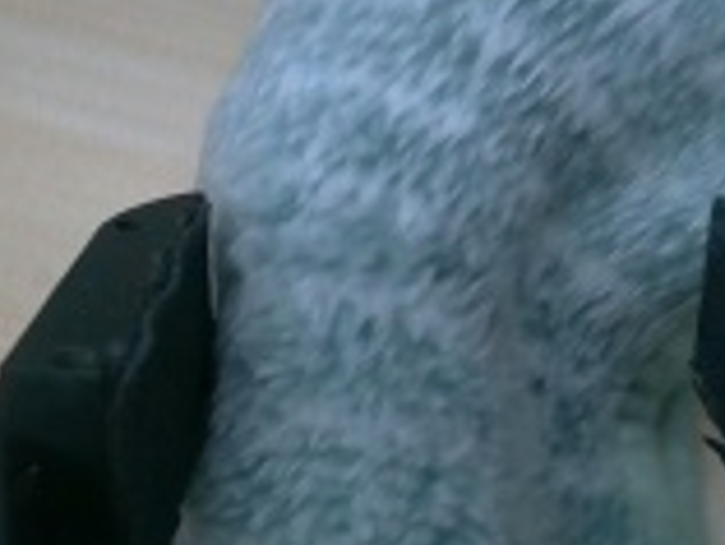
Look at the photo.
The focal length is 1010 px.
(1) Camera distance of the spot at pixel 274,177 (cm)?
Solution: 10 centimetres.
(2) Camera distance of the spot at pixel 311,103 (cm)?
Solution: 10 centimetres.
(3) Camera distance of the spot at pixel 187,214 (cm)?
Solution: 9 centimetres.
